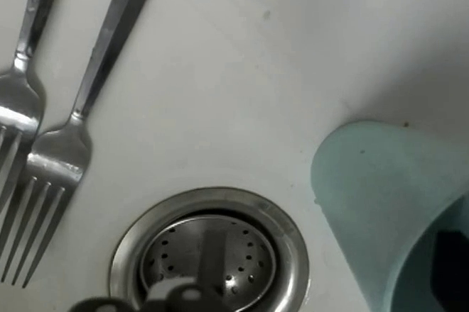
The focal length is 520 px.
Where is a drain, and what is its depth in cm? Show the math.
Pixel: (222, 222)
Edges: (123, 236), (307, 269)
Size in the image = √((307 - 123)² + (269 - 236)²) = 187 px
True size ≈ 10.8 cm
Depth = focal length · true size / size in the image = 520 · 10.8 / 187 = 30.0 cm
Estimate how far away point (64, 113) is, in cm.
25.6
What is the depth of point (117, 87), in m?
0.259
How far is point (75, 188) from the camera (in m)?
0.267
